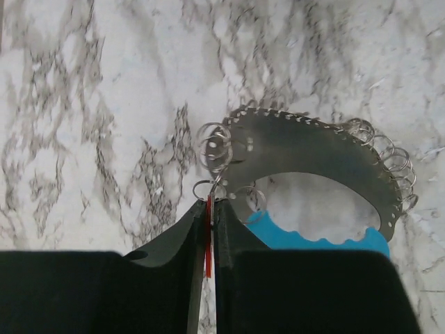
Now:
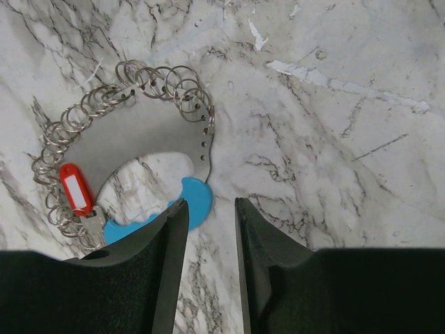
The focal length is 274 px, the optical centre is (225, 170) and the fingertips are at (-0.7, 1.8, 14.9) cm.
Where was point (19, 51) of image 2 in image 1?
[196, 64]
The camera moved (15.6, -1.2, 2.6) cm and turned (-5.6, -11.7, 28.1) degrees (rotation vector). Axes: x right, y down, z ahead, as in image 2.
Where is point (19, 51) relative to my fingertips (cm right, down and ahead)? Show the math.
Same point in image 1: (196, 64)
Lens distortion: small
Without the rotation = (196, 64) rotated by (5.6, 11.7, -28.1) degrees = (196, 49)
Shift in x = 196 − 19 = 177 px
Pixels from centre = 196 − 225 = -29 px
Depth = (focal length × move right − pixels from centre × move ahead) / shift = (274 × 15.6 − (-29) × 2.6) / 177 = (4274.4 − (-75.4)) / 177 = 4349.8 / 177 = 24.6 cm
Right of the camera ≈ -18.8 cm
Down from the camera ≈ -10.8 cm
From the fingertips = (right, down, depth) − fingertips = (-18.8, -10.8, 24.6) − (-0.7, 1.8, 14.9) = (-18.1, -12.6, 9.7) cm
Between the fingers? no
